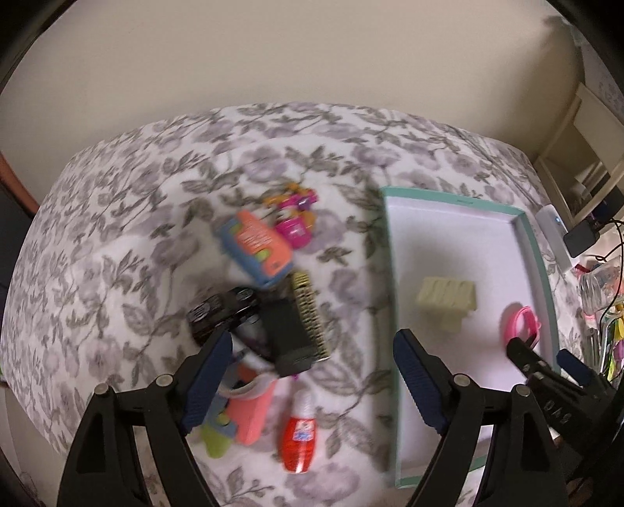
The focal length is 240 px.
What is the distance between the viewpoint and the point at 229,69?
1.034 ft

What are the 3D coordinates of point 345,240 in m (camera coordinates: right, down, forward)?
(0.036, -0.029, 0.247)

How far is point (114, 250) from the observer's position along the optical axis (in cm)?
24.5

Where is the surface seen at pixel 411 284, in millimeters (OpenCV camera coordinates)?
(99, 16, 223)

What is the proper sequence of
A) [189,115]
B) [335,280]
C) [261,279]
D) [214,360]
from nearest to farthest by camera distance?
[214,360], [261,279], [335,280], [189,115]

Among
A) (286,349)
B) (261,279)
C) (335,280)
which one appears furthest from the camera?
(335,280)

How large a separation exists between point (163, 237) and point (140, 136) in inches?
13.00

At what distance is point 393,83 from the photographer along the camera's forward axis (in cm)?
32.6

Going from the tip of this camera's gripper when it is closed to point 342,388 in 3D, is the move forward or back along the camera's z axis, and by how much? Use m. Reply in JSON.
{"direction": "forward", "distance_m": 0.058}

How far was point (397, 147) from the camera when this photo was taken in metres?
0.31

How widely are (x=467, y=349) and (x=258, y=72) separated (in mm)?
525

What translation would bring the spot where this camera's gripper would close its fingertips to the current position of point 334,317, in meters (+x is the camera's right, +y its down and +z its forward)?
(0.022, 0.010, 0.084)

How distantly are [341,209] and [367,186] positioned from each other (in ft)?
0.16

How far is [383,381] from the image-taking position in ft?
0.62

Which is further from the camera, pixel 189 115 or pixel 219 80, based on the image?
pixel 189 115

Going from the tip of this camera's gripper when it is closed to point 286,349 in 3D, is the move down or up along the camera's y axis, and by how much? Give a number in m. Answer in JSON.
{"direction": "down", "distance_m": 0.019}

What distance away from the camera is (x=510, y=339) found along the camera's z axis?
7.21 inches

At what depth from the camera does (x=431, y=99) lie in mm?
336

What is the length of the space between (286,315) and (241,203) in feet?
0.52

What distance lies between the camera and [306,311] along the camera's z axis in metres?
0.20

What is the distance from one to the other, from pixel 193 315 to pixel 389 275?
0.19 meters

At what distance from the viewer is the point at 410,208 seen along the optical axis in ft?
0.85

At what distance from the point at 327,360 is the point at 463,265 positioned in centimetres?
18.1

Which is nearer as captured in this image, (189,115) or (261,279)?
(261,279)

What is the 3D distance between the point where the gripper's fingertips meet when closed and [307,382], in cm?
8.8

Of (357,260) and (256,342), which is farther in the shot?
(357,260)

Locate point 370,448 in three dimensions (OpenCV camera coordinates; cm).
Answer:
(5.2, 15.9, 16.3)
